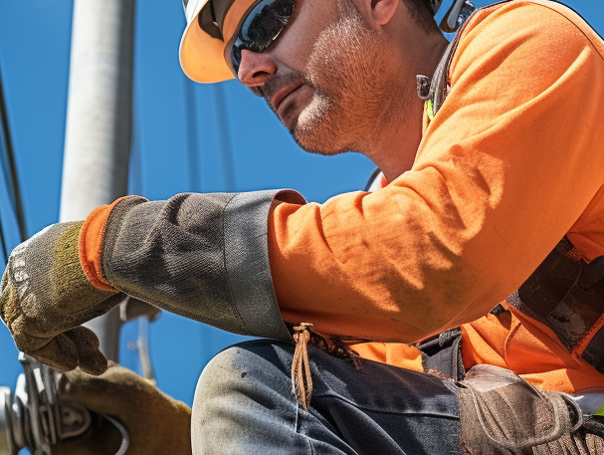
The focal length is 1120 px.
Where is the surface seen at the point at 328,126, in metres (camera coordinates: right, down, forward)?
(0.06, -0.22, 2.47)

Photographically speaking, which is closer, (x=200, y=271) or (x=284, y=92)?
(x=200, y=271)

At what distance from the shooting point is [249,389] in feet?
5.71

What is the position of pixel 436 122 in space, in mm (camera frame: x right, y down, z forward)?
(232, -181, 1930)

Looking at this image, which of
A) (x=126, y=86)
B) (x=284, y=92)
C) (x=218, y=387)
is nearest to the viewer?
(x=218, y=387)

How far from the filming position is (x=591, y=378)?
2.04m

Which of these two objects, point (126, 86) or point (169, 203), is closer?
point (169, 203)

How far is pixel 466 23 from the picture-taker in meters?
2.12

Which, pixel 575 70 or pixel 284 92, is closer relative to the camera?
pixel 575 70

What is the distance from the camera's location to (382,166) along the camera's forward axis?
2590 mm

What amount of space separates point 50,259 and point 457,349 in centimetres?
85

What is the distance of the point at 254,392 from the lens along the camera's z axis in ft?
5.70

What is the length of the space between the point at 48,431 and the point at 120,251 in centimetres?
82

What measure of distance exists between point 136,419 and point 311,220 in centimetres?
106

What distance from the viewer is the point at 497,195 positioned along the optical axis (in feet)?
5.80

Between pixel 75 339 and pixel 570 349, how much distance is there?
96 centimetres

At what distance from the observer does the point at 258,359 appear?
5.82 feet

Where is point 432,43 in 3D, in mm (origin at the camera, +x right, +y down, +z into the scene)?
(303, -428, 2587)

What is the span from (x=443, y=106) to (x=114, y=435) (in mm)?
1228

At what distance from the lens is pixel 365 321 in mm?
1784

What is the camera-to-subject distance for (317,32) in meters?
2.47

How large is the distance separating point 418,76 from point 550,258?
55 centimetres

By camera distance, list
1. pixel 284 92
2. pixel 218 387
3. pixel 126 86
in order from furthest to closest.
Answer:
pixel 126 86 → pixel 284 92 → pixel 218 387
